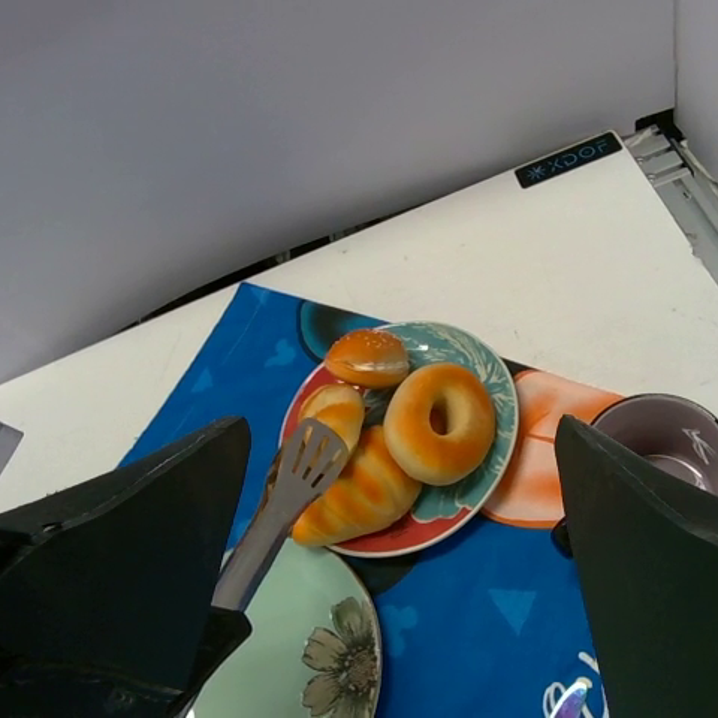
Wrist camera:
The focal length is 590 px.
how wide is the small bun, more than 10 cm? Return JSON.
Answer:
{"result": false}
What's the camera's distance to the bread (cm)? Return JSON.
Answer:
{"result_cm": 43.2}
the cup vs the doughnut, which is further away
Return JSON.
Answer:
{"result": "doughnut"}
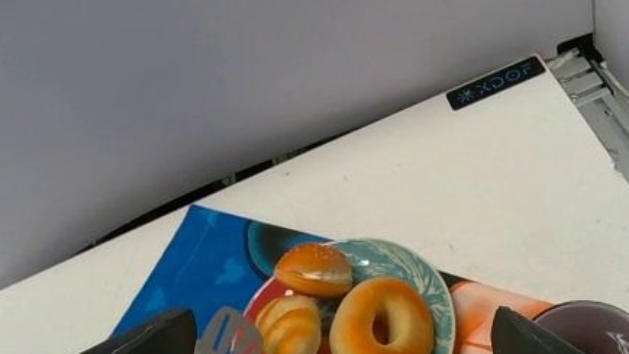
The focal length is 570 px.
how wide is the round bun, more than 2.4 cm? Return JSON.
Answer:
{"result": true}
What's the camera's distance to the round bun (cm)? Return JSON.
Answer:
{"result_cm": 49.2}
